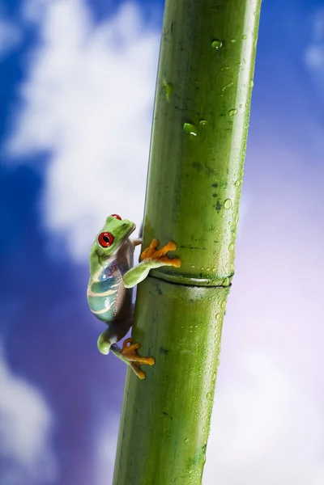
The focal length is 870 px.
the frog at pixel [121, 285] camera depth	30.6 cm
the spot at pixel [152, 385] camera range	29.1 cm
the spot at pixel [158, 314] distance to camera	28.6 cm
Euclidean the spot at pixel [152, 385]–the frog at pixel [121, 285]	3.8 cm
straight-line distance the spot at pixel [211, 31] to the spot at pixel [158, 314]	9.2 cm
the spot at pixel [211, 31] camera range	26.1 cm
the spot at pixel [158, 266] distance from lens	27.9 cm
